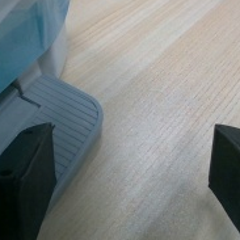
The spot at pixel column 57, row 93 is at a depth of 0.133 metres.
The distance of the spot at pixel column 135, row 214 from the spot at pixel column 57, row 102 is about 0.060 metres.
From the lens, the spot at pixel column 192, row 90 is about 0.154 metres away.
